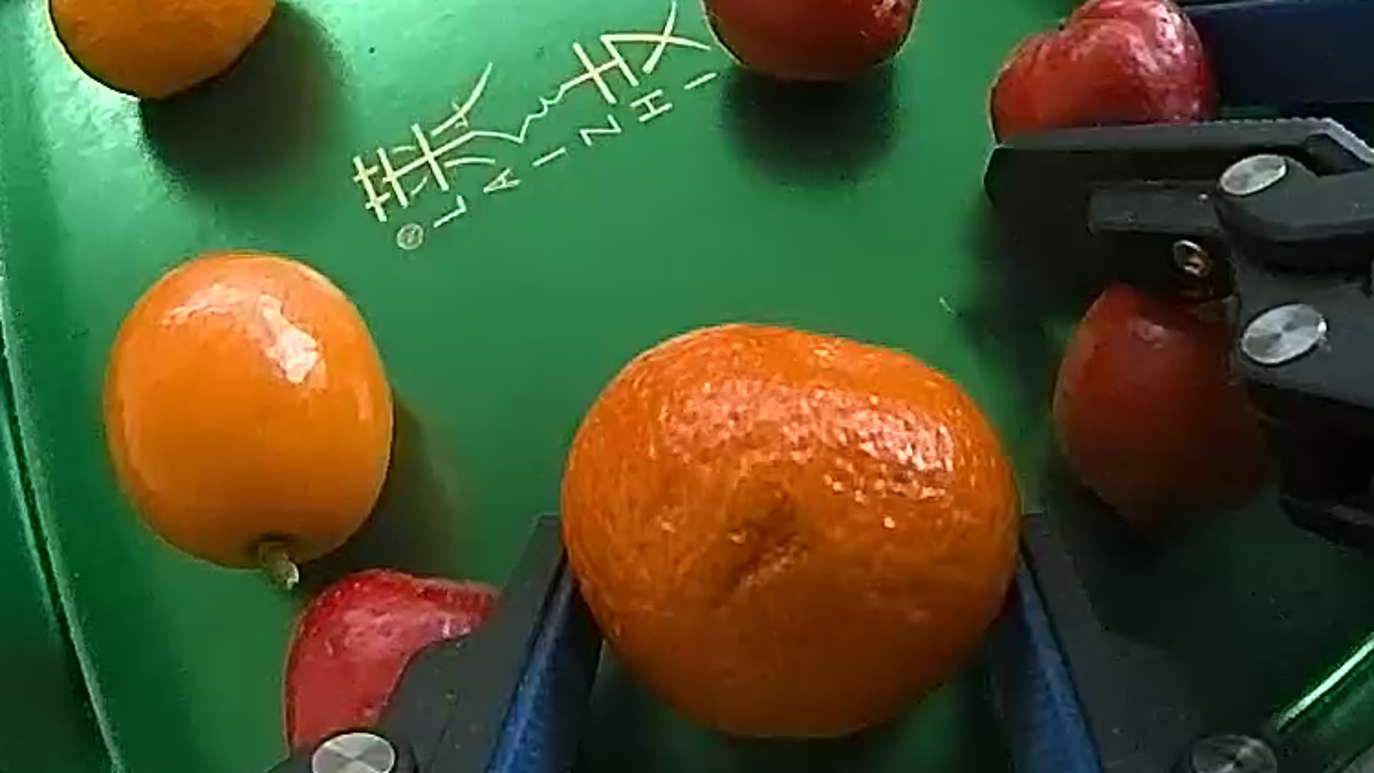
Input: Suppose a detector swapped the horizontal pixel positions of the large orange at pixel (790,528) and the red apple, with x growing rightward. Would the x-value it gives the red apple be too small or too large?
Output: too small
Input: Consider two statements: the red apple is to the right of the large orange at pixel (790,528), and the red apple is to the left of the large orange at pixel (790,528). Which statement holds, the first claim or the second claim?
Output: the first claim
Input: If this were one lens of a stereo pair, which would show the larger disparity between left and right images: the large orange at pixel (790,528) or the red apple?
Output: the large orange
